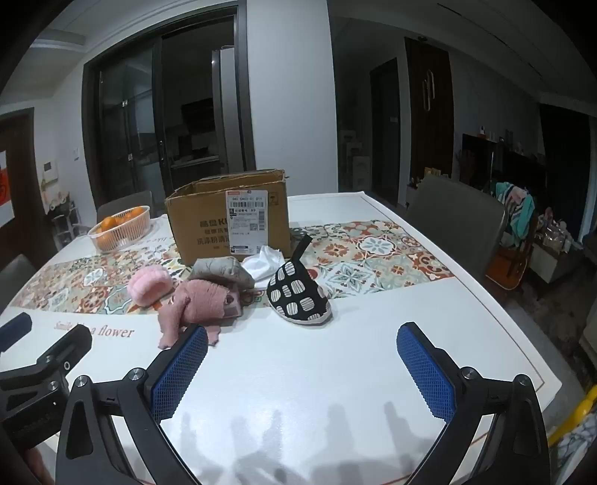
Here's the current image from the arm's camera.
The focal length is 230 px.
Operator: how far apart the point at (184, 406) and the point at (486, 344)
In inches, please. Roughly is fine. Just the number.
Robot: 15
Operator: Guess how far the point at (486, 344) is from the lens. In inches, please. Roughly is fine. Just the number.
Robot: 9
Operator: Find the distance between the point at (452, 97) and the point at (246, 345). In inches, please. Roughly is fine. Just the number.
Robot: 127
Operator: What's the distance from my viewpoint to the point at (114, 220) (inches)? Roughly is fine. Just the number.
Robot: 23
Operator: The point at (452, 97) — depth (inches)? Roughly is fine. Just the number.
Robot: 72
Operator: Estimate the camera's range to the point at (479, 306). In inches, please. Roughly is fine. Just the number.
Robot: 11
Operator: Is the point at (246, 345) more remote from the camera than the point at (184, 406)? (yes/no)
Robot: yes
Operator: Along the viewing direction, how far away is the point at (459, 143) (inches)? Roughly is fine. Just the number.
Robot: 85
